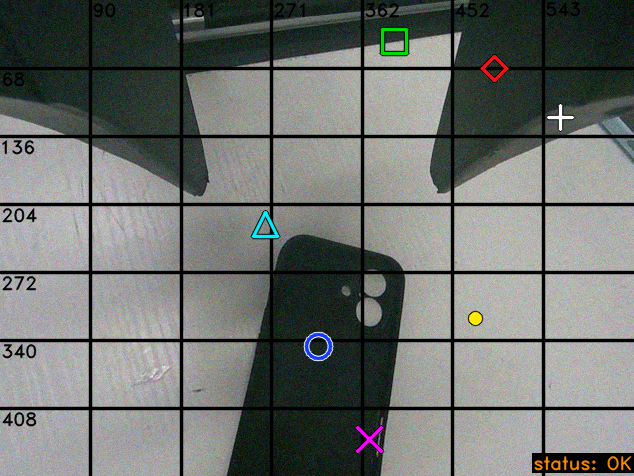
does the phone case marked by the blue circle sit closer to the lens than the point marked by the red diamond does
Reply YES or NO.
NO
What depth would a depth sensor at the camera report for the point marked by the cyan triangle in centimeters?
23.0
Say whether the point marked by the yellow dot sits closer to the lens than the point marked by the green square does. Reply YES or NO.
YES
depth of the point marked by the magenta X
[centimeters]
20.7
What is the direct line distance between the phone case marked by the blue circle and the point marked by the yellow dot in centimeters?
10.4
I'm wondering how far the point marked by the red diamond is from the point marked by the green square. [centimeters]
21.9
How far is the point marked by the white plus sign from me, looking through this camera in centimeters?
7.8
